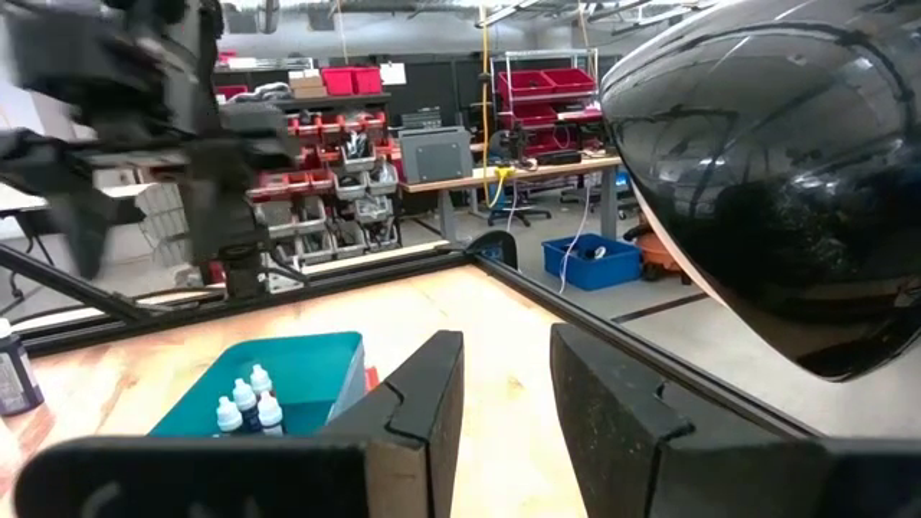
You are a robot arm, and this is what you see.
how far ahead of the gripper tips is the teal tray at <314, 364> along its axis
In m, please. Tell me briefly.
Estimated 0.260 metres.
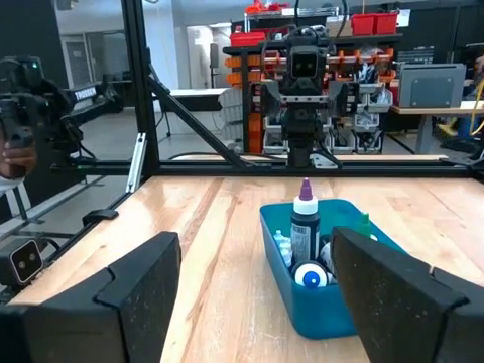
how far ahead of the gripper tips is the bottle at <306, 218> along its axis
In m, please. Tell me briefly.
Estimated 0.208 metres.
